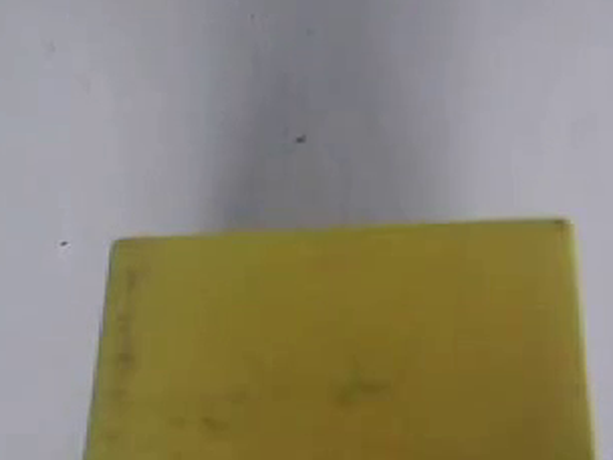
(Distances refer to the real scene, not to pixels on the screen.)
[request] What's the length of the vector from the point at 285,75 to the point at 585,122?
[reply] 10.0 centimeters
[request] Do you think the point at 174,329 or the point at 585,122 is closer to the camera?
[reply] the point at 174,329
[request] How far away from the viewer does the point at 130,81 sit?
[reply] 32.5 centimeters
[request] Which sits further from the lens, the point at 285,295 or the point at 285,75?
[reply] the point at 285,75
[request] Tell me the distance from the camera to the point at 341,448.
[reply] 10.5 centimeters
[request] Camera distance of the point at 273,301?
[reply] 11.5 centimeters
